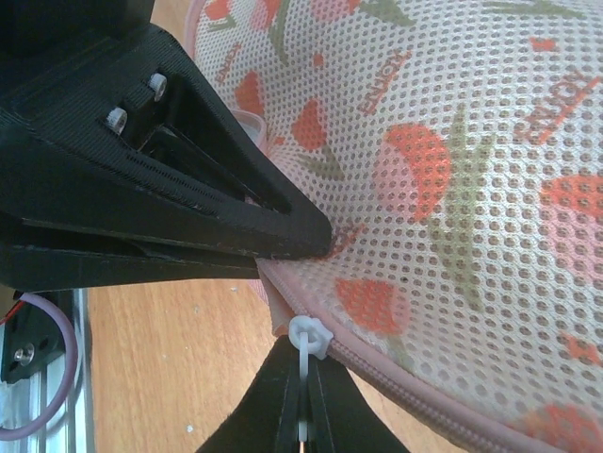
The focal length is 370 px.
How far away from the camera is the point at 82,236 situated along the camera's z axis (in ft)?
0.28

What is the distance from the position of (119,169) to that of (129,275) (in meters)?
0.03

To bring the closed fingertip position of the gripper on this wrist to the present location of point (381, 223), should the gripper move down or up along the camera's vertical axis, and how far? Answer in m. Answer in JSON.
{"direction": "up", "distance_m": 0.034}

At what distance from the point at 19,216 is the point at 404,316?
83mm

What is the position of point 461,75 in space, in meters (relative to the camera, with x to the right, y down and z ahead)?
(0.044, -0.041, 0.101)

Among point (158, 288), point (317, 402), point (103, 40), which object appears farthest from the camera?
point (158, 288)

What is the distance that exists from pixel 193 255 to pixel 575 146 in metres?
0.10

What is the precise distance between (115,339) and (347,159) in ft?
0.71

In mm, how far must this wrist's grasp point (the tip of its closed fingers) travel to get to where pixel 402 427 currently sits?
79

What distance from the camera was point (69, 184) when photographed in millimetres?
69

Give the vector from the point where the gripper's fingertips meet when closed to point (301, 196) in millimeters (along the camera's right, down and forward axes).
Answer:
(0, -42, 16)

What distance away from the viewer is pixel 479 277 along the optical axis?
84 mm

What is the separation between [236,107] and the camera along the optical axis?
6.35 inches

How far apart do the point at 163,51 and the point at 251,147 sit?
0.03 metres

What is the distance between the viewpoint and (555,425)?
0.07 metres

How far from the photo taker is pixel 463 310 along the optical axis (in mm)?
83

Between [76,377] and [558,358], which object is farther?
[76,377]

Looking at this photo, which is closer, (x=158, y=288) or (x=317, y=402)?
(x=317, y=402)

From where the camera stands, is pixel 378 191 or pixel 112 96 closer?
pixel 112 96

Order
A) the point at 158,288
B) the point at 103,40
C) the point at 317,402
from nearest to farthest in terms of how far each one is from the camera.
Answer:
the point at 317,402 → the point at 103,40 → the point at 158,288

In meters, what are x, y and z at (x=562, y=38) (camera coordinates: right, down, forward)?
(0.067, -0.047, 0.093)

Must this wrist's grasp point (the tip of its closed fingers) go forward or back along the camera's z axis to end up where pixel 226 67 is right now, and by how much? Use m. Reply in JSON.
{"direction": "forward", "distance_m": 0.073}

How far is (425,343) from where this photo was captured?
0.262ft

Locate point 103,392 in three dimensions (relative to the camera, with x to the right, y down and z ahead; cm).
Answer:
(-12.7, 10.9, 23.8)

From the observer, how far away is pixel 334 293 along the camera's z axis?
9.3 cm

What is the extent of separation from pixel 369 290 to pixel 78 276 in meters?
0.07

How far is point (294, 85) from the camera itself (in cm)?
14.3
